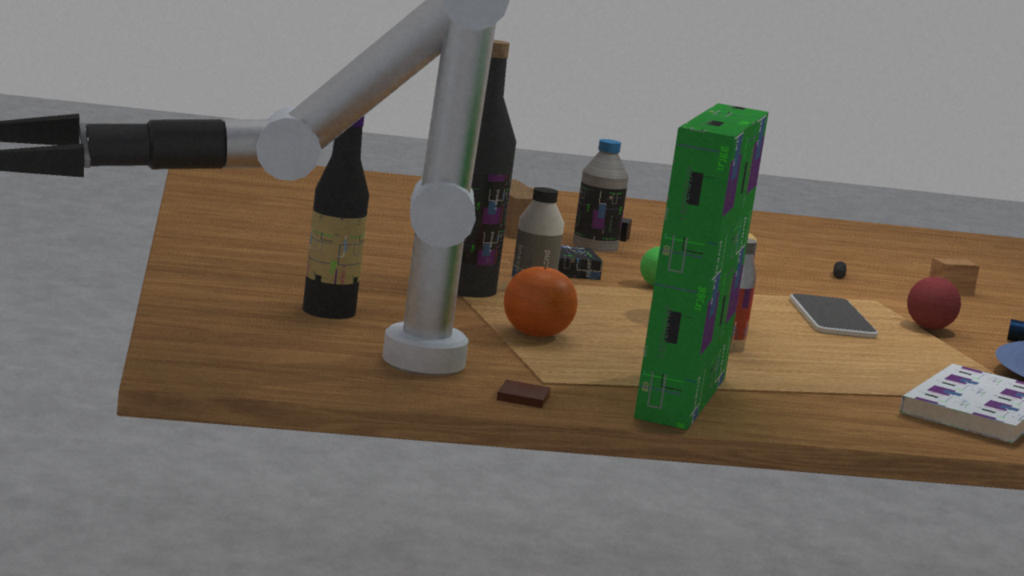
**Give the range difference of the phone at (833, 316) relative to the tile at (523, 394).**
1.6 ft

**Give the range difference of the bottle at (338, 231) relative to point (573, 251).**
-1.3 ft

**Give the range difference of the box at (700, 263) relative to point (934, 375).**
-0.9 ft

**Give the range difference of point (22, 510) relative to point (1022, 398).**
3.2 ft

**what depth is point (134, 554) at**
9.8 ft

